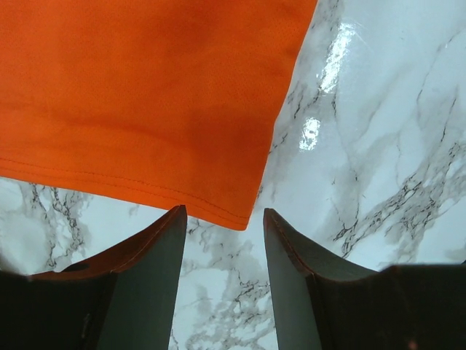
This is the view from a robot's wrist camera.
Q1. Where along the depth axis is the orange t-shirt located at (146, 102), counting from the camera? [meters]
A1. 0.160

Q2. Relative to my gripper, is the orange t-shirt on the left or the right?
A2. left

